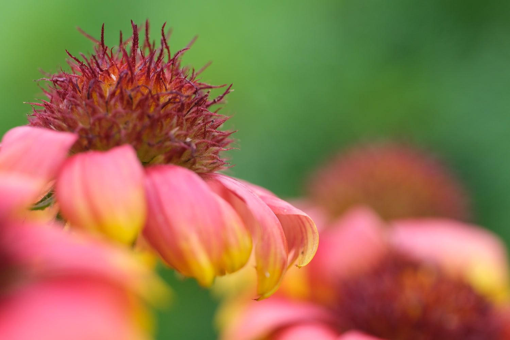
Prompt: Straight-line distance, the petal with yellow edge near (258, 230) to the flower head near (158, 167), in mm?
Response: ~15 mm

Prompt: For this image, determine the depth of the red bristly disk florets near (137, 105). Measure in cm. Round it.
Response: Close to 12 cm.

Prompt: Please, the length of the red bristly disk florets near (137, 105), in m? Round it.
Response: About 0.03 m, I think.

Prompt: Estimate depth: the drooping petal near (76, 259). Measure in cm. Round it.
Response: 12 cm, roughly.

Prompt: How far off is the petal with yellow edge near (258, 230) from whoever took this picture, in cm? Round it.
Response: Roughly 11 cm.

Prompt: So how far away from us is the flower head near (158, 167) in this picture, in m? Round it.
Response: It's about 0.11 m away.

